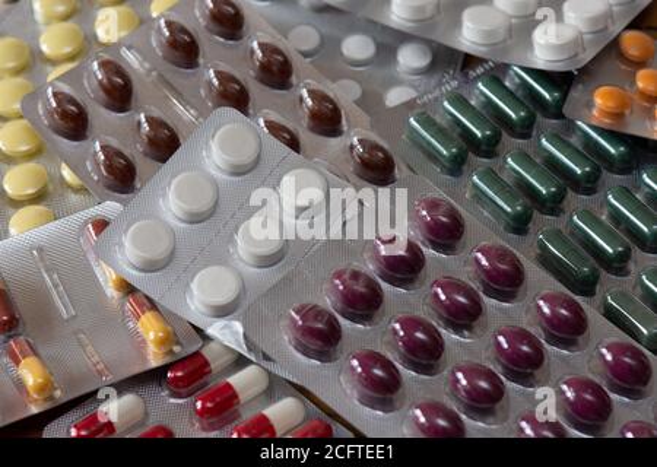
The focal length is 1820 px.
Operator: Distance of the red and white capsule located at 273,421 from the lens? Tell me briefly.
Robot: Somewhere near 40.3 centimeters.
Operator: What distance is the purple capsule located at 416,343 from the camera at? Tell me briefly.
Robot: Roughly 40.4 centimeters from the viewpoint.
Operator: Check whether the distance from the camera to the green capsule located at 567,261 exceeds 20 centimeters.
Robot: Yep.
